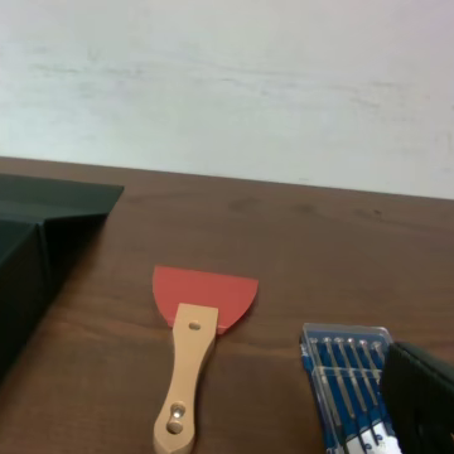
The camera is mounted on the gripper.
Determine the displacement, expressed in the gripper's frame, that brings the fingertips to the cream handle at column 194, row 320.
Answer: Right by 0.3 in, then down by 5.3 in, then forward by 7.7 in
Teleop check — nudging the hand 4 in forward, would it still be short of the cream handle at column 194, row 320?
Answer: Yes
